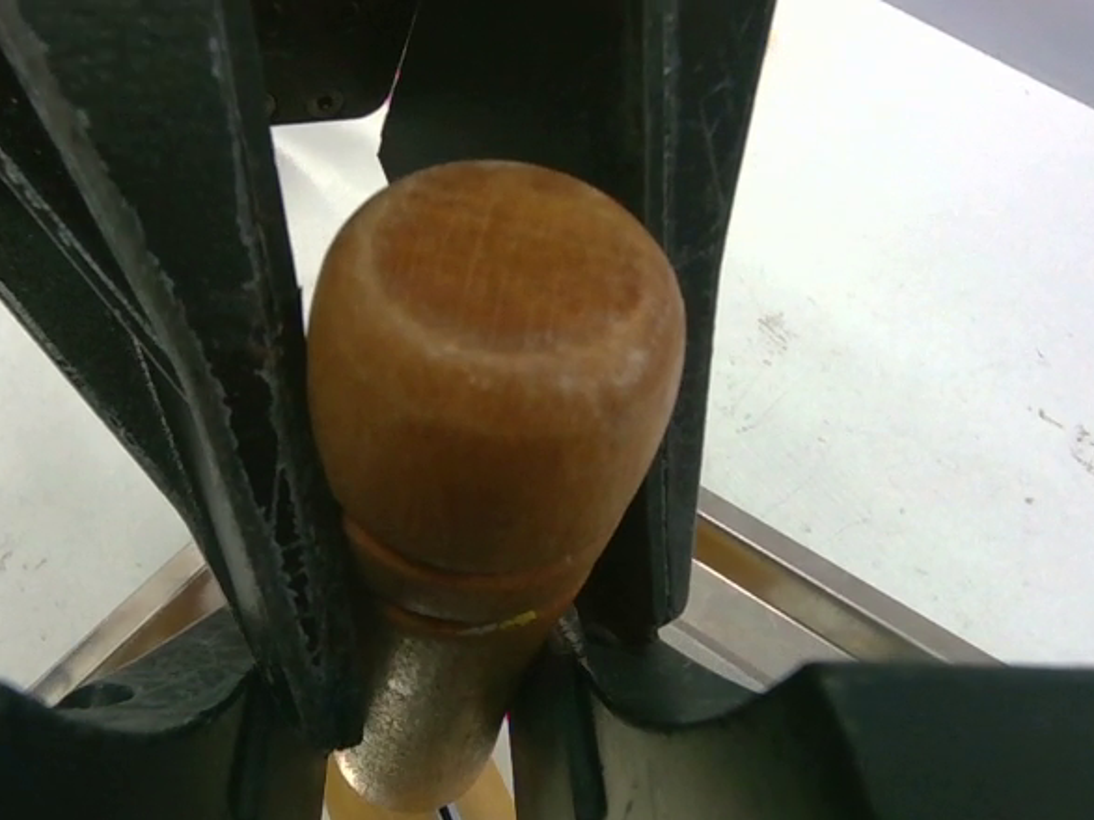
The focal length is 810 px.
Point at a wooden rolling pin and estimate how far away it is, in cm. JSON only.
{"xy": [494, 336], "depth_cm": 5.1}
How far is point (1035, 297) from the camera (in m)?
0.338
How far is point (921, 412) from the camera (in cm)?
30.2
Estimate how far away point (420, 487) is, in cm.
5.4
